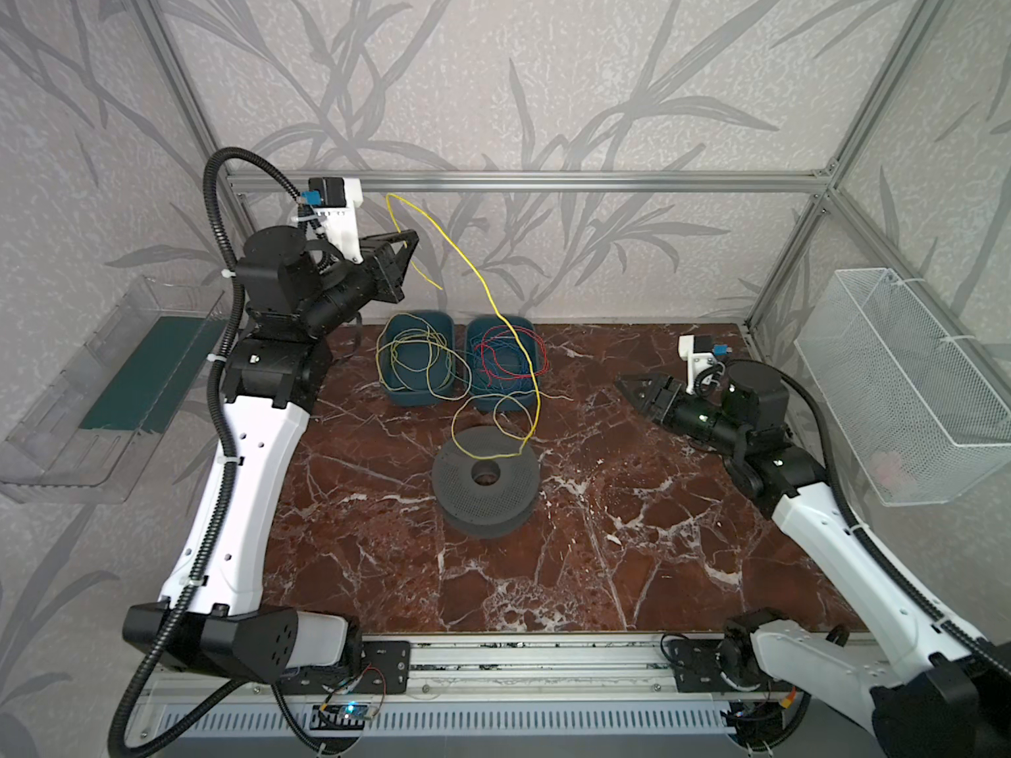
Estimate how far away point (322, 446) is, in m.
1.02
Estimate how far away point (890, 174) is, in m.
0.86
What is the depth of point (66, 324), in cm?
63.8
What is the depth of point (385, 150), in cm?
93.5
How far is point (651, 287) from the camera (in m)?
1.22
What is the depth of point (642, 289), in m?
1.22
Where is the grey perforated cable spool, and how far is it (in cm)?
(486, 478), 95.9 cm
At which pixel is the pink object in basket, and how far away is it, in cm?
(891, 475), 73.7 cm
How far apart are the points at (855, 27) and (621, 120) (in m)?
0.38
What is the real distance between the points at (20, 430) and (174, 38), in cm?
64.6
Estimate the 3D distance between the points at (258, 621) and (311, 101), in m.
0.84
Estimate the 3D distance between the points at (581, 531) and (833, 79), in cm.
91.4
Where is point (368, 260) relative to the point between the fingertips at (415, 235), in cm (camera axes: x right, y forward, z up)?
-3.7, -8.7, -5.1
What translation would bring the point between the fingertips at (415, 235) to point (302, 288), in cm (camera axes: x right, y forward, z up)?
-8.2, -15.3, -9.2
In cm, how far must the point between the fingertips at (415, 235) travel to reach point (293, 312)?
21.4
